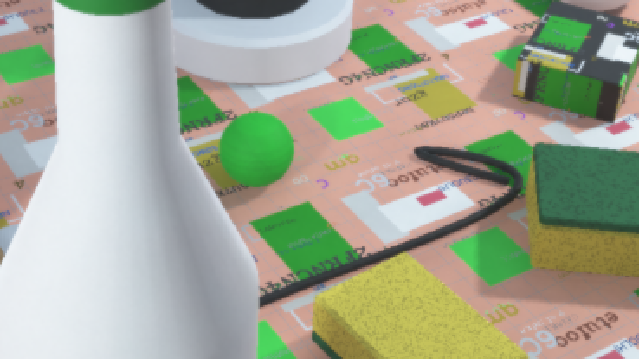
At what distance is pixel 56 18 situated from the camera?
0.981 ft

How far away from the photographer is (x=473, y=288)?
0.642 meters

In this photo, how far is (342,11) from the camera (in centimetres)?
80.2

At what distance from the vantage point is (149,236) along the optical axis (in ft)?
1.059

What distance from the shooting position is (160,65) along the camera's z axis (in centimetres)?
30.5

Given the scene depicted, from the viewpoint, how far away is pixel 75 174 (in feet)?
1.048

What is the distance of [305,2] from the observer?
31.74 inches

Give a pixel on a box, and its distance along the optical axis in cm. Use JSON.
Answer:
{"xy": [580, 61], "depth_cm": 77.4}

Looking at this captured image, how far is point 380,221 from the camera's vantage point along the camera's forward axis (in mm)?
684
